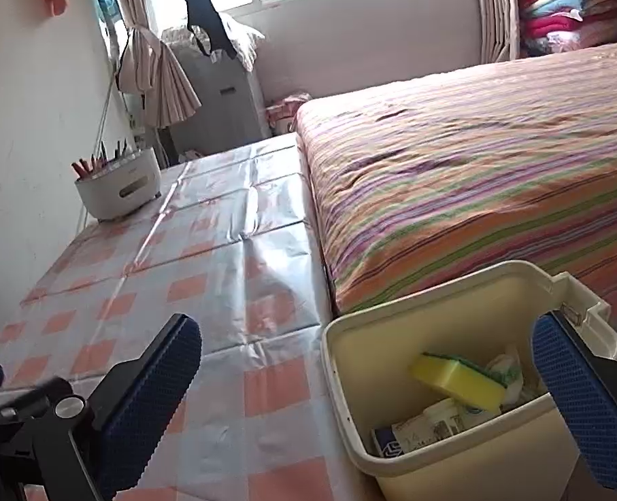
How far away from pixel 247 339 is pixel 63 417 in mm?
318

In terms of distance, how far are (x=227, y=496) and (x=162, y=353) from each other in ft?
0.633

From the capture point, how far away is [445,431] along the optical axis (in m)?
0.338

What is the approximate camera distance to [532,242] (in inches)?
17.44

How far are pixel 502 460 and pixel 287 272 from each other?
308mm

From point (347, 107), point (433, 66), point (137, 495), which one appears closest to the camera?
point (137, 495)

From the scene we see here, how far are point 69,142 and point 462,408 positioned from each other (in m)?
1.388

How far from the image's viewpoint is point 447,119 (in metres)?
0.861

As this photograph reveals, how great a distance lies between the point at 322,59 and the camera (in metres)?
2.637

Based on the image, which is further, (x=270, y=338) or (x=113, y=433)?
(x=270, y=338)

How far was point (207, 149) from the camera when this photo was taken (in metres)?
2.313

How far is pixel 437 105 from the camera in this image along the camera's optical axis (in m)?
1.005

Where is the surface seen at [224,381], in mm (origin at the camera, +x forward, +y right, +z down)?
(335, -72, 110)

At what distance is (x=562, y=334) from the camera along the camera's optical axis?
0.288ft

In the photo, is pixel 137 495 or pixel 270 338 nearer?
pixel 137 495

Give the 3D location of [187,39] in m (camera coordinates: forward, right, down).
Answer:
(1.912, -0.663, -1.067)

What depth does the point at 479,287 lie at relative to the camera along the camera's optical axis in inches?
13.74

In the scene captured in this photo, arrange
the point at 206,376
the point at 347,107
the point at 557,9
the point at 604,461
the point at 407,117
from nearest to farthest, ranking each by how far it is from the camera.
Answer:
the point at 604,461 → the point at 206,376 → the point at 407,117 → the point at 347,107 → the point at 557,9

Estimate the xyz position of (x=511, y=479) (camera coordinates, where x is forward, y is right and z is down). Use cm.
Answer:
(23.0, 13.0, 16.2)

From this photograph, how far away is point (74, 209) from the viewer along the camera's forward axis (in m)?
1.198

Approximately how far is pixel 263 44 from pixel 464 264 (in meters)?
2.594

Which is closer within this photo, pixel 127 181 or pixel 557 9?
pixel 127 181

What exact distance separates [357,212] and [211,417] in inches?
13.94
